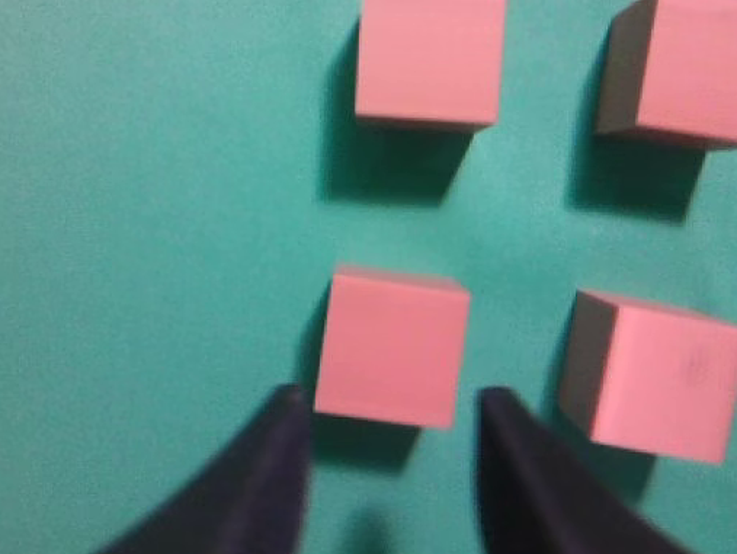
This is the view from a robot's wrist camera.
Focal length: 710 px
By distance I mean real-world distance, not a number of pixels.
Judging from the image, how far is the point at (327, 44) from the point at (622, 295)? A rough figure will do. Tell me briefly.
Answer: About 10 cm apart.
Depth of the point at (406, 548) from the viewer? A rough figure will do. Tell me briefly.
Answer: 19 cm.
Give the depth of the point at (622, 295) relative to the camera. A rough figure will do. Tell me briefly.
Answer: Somewhere near 18 cm.
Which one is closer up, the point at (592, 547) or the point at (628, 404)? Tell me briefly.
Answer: The point at (592, 547), it seems.
